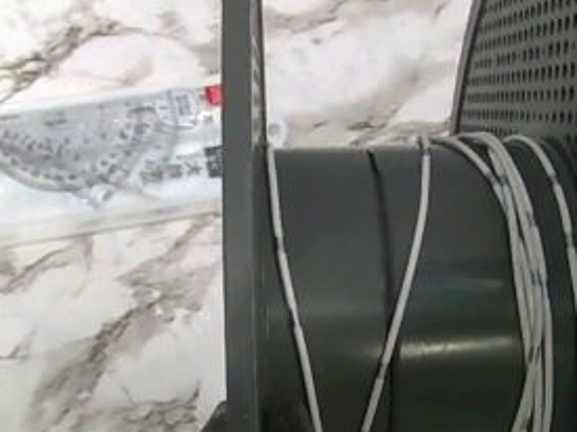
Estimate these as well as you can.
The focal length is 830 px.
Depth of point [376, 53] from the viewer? 523 mm
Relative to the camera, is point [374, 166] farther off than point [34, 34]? no
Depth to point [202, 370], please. 440 mm
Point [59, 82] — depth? 485 mm
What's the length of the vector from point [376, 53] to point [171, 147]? 144 mm
